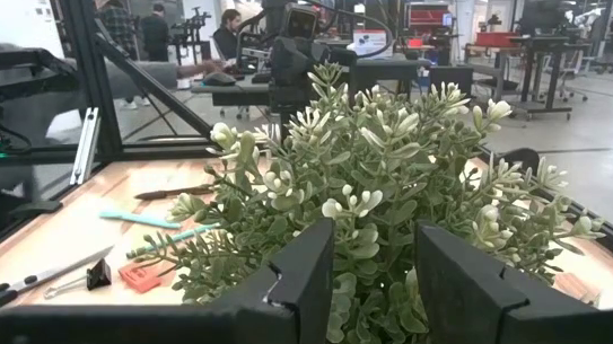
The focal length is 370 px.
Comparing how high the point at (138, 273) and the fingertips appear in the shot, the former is lower.
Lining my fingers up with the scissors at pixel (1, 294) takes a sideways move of 0.33 metres left.
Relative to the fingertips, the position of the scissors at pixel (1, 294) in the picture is lower.
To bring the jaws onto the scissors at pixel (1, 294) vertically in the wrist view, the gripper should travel 0.18 metres down.
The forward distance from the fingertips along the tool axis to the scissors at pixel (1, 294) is 0.18 metres.
